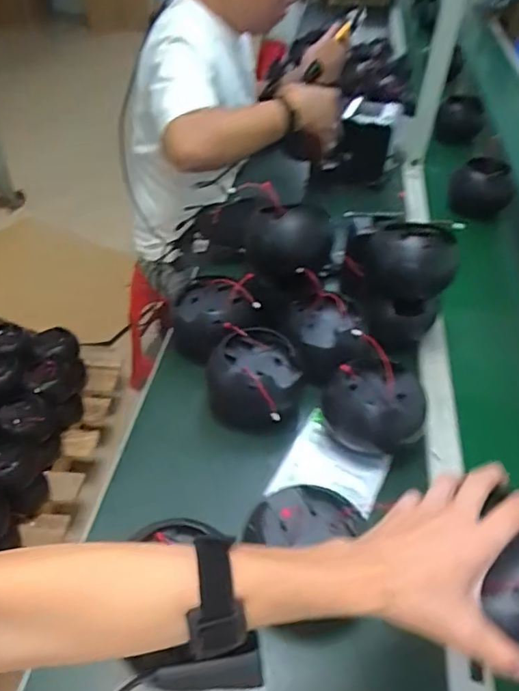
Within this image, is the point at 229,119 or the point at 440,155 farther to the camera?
the point at 440,155

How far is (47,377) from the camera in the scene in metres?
1.38

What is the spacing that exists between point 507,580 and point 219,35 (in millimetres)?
1096

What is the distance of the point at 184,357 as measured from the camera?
81.9 centimetres

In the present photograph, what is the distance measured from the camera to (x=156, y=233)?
1.34 meters

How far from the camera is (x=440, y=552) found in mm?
362

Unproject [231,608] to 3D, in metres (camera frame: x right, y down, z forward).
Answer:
(-0.017, 0.157, 0.310)

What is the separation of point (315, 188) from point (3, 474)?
36.81 inches

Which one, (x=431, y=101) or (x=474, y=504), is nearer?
(x=474, y=504)

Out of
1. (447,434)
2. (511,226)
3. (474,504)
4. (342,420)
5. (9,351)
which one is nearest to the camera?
(474,504)

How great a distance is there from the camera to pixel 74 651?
293mm

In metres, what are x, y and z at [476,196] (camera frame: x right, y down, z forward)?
(0.438, -0.299, 1.128)

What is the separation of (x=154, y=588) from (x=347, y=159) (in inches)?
42.76

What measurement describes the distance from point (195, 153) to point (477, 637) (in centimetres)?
90.3

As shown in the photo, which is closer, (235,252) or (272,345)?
(272,345)

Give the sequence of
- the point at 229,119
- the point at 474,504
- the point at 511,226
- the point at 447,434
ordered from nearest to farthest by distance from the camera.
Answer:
the point at 474,504
the point at 447,434
the point at 229,119
the point at 511,226

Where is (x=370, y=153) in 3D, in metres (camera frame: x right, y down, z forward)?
(0.238, -0.408, 1.195)

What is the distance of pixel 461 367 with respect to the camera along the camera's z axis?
830mm

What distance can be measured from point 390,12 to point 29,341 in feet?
6.40

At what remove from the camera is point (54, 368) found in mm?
1387

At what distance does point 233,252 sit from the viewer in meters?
1.00

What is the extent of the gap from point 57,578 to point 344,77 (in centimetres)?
156.9

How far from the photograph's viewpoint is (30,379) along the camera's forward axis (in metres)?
1.35
